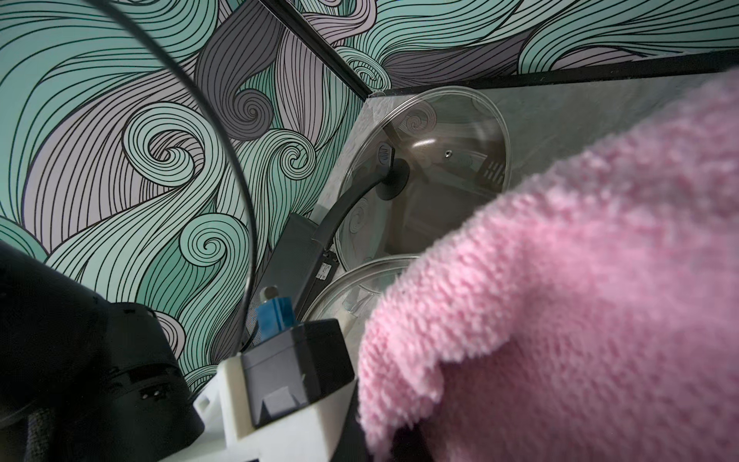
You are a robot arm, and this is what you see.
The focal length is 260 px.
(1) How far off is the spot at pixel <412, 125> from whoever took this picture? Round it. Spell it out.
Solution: Forty-seven centimetres.
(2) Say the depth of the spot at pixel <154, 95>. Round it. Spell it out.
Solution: Fifty-two centimetres.
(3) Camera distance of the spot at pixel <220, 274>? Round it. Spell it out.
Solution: Sixty-eight centimetres.
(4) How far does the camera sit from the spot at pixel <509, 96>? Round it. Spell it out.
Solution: Forty-three centimetres.
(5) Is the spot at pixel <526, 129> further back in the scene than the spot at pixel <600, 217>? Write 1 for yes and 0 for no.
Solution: 1
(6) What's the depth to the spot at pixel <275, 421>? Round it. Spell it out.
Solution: Nine centimetres.
